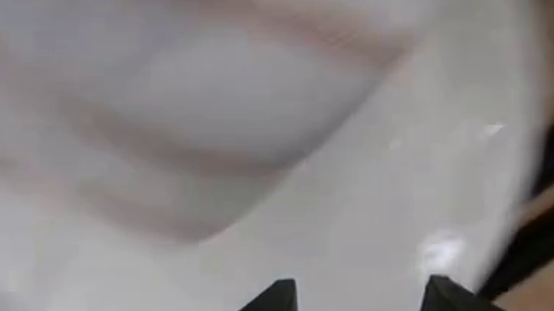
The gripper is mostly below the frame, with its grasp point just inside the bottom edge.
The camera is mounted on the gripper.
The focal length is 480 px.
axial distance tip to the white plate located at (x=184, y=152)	11.7 cm
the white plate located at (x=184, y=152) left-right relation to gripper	left
